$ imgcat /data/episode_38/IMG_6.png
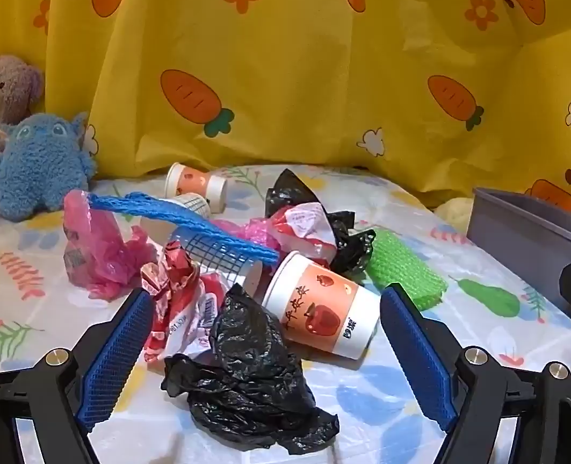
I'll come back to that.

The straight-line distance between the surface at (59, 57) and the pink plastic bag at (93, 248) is 43.4 cm.
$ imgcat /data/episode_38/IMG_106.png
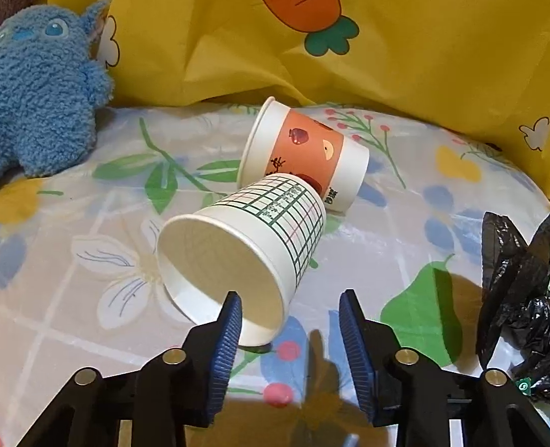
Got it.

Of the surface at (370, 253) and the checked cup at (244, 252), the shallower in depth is the checked cup at (244, 252).
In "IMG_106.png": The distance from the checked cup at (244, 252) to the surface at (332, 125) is 24.6 cm.
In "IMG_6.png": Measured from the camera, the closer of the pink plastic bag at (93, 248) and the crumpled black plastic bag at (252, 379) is the crumpled black plastic bag.
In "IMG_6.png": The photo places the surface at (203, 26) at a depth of 50.2 cm.
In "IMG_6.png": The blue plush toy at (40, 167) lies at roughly 39.6 cm from the camera.
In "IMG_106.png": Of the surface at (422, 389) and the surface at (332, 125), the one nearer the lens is the surface at (422, 389).
